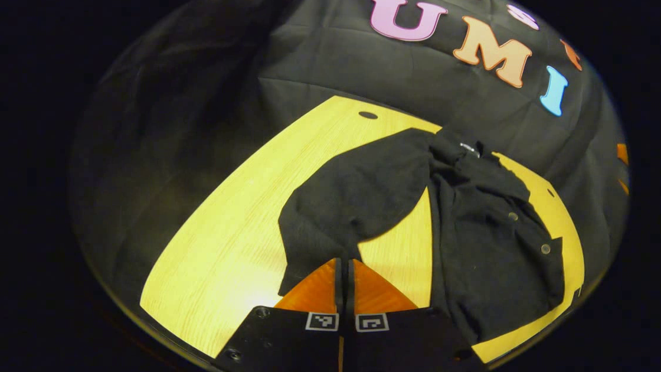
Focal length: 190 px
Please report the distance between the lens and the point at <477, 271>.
Maybe 15.1 cm.
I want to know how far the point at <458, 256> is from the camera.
I'd say 16.6 cm.
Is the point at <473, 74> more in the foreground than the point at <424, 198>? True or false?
False.
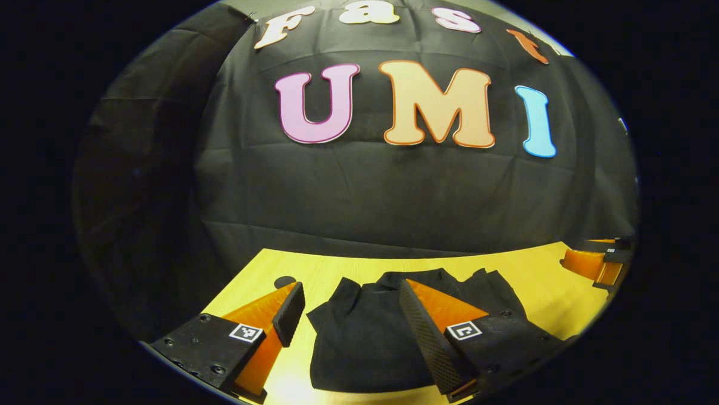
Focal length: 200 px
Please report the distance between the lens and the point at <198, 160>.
Maybe 55.3 cm.
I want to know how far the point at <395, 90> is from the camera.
I'd say 45.1 cm.
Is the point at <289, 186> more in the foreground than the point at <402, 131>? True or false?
False.
